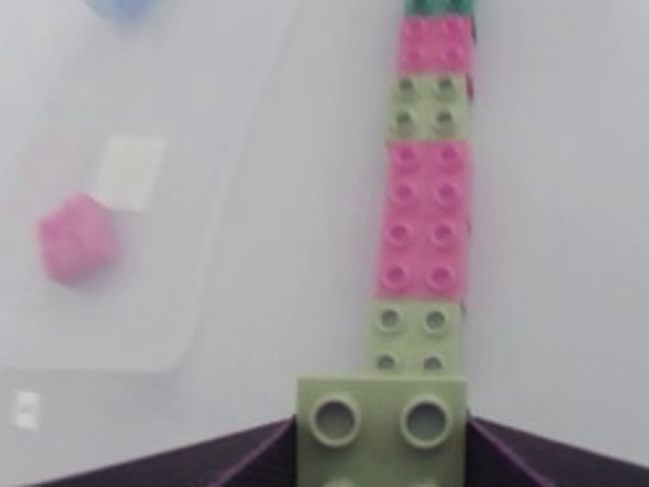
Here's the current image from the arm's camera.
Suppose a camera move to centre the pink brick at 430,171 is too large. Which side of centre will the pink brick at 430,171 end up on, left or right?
Left
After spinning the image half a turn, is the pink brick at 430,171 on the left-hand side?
Yes
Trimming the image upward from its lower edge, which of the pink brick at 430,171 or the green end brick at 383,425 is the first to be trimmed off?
The green end brick
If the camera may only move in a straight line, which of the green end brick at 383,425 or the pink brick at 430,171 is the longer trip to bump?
The pink brick
